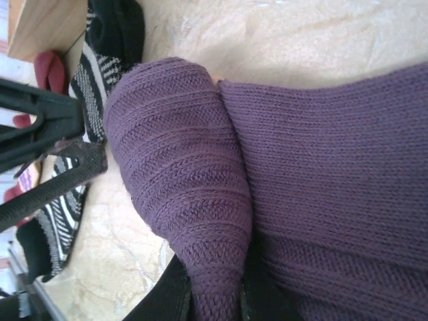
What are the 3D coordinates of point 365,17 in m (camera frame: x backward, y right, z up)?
(-0.075, 0.044, 0.041)

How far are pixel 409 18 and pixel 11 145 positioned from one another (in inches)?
4.93

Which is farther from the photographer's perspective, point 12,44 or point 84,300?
point 12,44

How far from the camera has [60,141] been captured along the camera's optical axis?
9.4 cm

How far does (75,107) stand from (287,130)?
77 mm

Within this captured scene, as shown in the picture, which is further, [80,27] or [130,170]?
[80,27]

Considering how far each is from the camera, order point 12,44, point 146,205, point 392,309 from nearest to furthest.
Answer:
point 392,309 < point 146,205 < point 12,44

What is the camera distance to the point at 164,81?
9.3cm

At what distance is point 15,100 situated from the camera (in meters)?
0.09

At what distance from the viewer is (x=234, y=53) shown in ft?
0.37

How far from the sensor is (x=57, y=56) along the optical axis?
11.35 inches

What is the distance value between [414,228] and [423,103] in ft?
0.10

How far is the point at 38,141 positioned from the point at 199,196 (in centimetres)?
6.1

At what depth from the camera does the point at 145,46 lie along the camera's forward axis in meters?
0.17

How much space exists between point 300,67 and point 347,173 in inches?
1.58

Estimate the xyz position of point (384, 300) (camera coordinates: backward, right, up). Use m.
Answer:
(-0.061, 0.040, -0.033)

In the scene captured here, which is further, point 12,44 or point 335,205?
point 12,44

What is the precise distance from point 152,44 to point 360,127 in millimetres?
134

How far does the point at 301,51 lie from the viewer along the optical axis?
0.09 m

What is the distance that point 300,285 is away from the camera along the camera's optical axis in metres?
0.07

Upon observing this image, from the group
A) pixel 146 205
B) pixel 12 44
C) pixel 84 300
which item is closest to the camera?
pixel 146 205

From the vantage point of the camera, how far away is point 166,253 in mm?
144

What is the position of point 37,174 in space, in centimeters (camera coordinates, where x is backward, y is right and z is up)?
(-37.6, -25.2, -2.3)
